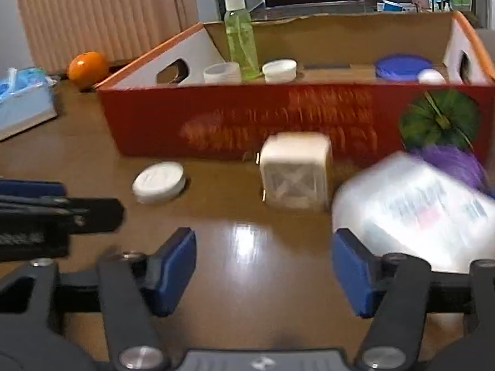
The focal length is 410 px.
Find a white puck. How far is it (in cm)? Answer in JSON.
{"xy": [163, 181], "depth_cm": 31.1}
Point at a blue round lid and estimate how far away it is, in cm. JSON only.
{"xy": [397, 68], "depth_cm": 43.5}
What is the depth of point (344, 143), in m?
0.297
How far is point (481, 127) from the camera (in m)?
0.256
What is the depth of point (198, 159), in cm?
34.9
